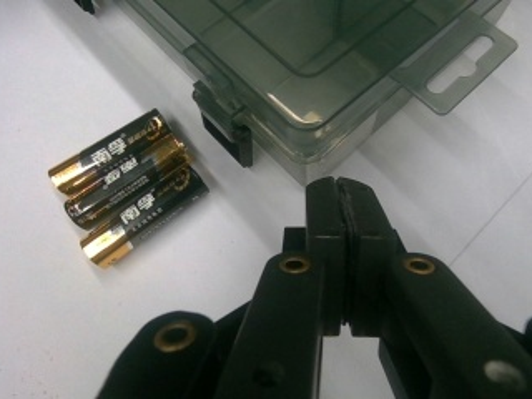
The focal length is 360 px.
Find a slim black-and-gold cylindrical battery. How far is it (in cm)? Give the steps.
Pixel: (110, 190)
Edge pixels: (72, 217), (181, 144)
Size in pixels = sqrt((181 - 72)**2 + (217 - 144)**2) = 131 px
True size ~ 4.8 cm
Depth = focal length * true size / size in pixels = 360 * 4.8 / 131 = 13.2 cm
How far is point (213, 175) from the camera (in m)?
0.148
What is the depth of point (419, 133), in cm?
15.2
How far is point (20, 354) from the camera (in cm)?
12.7
